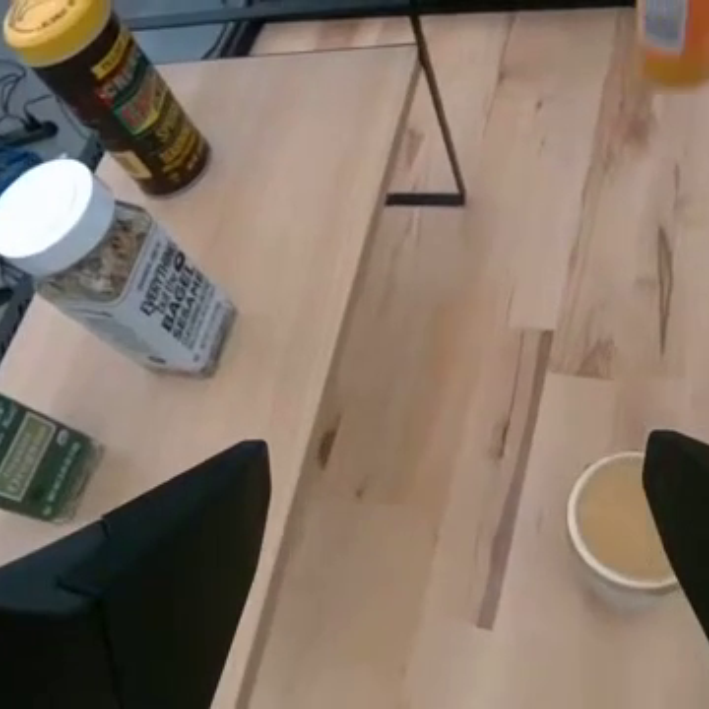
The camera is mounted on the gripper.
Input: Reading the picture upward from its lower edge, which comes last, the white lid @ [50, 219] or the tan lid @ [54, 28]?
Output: the tan lid
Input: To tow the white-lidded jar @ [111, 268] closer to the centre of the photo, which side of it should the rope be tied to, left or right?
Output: right
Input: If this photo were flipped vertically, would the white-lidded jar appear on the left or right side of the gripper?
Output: left
